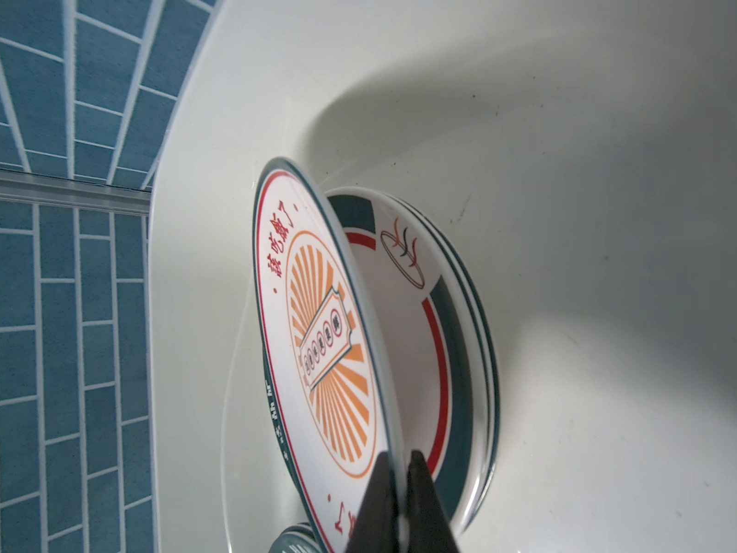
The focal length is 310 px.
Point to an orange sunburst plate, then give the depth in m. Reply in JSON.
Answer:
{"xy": [324, 334], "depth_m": 0.151}

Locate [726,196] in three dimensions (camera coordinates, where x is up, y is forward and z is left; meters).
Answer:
(0.022, 0.080, -0.101)

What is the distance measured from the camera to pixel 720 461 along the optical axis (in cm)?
7.8

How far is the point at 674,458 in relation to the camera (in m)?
0.085

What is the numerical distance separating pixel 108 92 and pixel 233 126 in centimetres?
23.9

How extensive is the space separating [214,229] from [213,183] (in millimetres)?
40

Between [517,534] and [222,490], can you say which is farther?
[222,490]

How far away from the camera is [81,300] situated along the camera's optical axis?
52.3cm

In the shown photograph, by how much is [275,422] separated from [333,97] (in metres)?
0.189

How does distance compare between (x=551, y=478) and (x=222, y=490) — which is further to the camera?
(x=222, y=490)

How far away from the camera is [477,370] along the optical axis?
11.0cm

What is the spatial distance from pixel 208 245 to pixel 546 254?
23.1 cm

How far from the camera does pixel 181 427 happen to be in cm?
24.6

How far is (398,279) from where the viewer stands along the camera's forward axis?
0.147m

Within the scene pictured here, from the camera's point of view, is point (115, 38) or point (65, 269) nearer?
point (115, 38)

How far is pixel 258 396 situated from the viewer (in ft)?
0.856

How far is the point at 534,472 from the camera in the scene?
4.55 inches

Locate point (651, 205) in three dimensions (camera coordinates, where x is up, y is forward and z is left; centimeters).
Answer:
(2.1, 9.2, -9.0)
